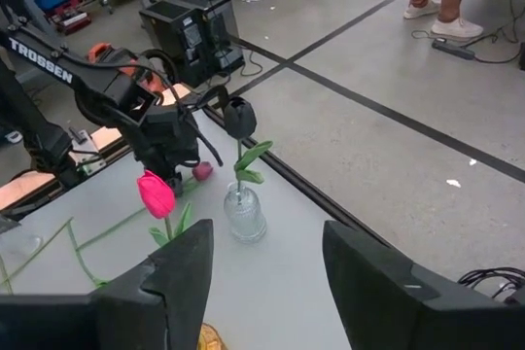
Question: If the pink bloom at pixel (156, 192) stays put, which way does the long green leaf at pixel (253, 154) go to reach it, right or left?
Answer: left

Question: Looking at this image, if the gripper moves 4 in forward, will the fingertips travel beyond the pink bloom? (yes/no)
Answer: no

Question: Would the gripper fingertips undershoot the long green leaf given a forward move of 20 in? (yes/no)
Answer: no

